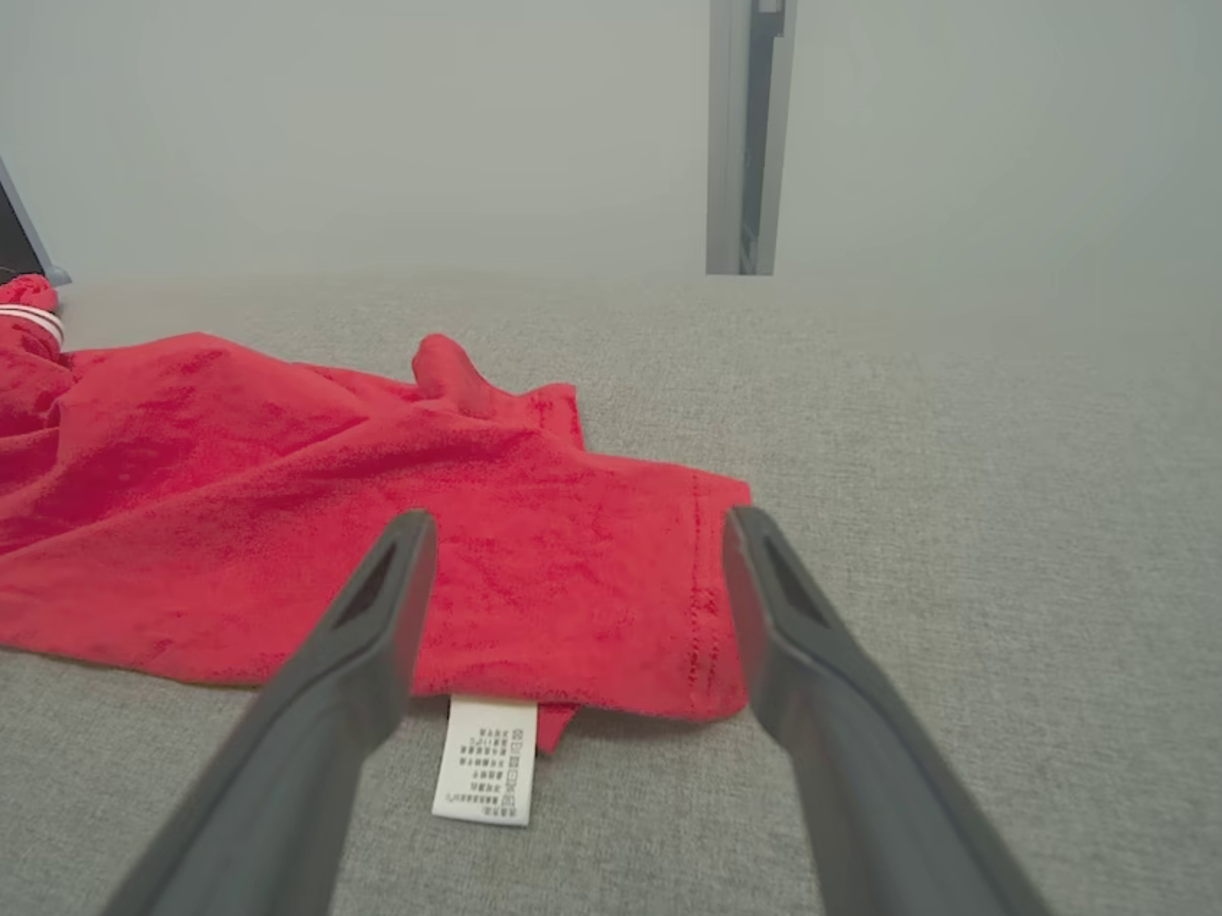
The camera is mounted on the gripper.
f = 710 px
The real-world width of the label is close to 1 inch.
